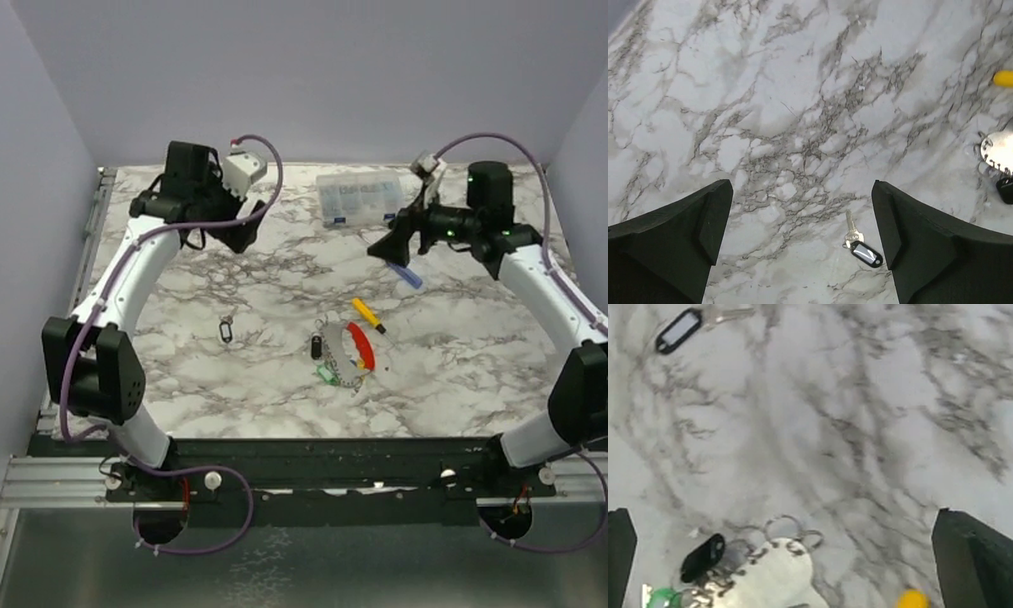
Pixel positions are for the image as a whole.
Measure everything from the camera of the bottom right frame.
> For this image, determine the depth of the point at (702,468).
Depth: 0.40 m.
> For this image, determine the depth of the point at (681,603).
Depth: 0.37 m.
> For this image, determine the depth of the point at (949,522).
Depth: 0.14 m.
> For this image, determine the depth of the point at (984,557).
Depth: 0.11 m.
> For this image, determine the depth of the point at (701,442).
Depth: 0.41 m.
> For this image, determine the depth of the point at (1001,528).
Depth: 0.34 m.
